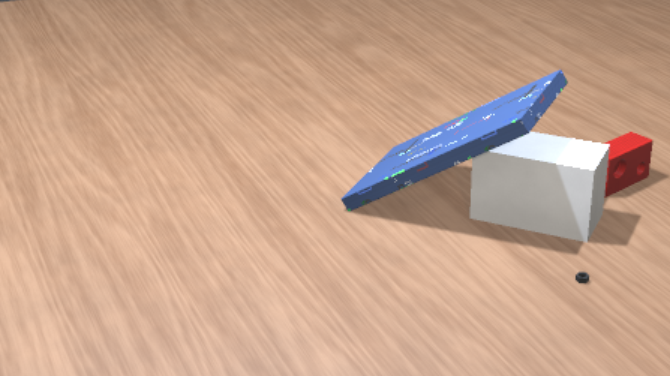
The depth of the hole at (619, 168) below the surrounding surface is 0.008 m.
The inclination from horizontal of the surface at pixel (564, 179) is 90 deg.
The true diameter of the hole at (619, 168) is 0.019 m.
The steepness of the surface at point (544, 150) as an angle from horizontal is 0 deg.
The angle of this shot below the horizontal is 27 deg.
